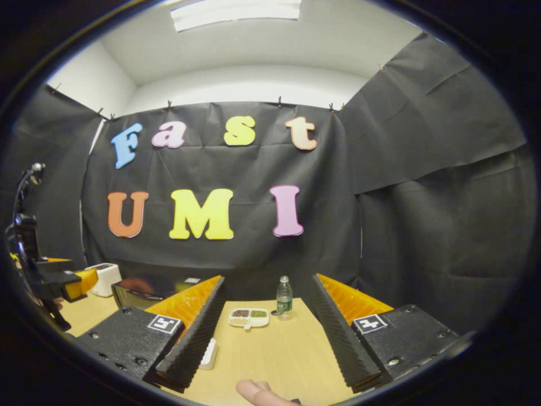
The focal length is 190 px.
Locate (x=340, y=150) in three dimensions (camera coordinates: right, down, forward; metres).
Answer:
(0.450, -0.383, 1.073)

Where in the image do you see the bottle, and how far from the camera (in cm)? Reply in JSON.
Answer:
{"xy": [284, 296], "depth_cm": 58.9}

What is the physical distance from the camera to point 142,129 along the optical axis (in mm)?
877

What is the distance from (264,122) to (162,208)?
86.0cm

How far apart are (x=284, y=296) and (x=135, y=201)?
0.944 m

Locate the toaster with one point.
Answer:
(102, 278)

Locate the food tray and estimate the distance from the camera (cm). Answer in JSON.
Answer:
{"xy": [248, 317], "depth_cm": 57.7}

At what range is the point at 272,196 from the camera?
0.980 m

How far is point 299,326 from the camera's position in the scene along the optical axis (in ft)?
1.695

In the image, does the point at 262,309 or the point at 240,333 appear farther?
the point at 262,309

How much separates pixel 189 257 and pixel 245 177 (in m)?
0.584

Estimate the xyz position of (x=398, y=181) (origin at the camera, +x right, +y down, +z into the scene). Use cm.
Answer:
(57.7, -11.2, 67.1)

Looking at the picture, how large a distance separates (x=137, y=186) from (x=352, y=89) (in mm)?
1931

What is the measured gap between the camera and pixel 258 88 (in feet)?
3.820

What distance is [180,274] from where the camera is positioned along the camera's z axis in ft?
2.756

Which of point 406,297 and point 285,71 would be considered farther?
point 285,71

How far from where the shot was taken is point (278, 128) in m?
1.071

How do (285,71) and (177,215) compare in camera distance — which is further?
(285,71)

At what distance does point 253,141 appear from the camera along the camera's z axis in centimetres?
103.0

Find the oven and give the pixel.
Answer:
[141,294]

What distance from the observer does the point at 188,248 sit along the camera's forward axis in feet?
2.891
